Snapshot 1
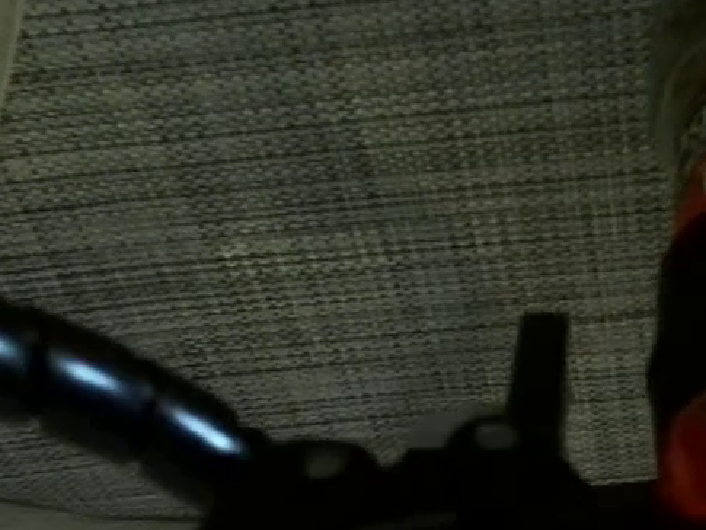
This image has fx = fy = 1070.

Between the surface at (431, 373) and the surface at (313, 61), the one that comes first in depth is the surface at (313, 61).
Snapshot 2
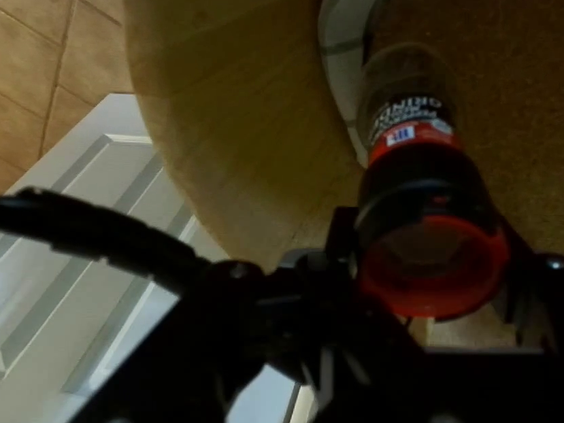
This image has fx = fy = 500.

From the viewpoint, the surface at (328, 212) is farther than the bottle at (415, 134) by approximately 0.093m.
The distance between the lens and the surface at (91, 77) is 1.212m.
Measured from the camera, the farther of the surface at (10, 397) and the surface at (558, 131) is the surface at (10, 397).
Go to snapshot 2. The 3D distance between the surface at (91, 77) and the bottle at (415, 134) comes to 1.199m.
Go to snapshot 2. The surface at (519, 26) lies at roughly 0.213m from the camera.
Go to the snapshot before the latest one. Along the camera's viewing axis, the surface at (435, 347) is 0.297m out.
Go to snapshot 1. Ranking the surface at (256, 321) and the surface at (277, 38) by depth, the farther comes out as the surface at (256, 321).
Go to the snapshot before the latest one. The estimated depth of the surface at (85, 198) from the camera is 0.277m.
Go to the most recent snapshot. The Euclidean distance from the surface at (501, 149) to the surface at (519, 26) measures 0.057m.
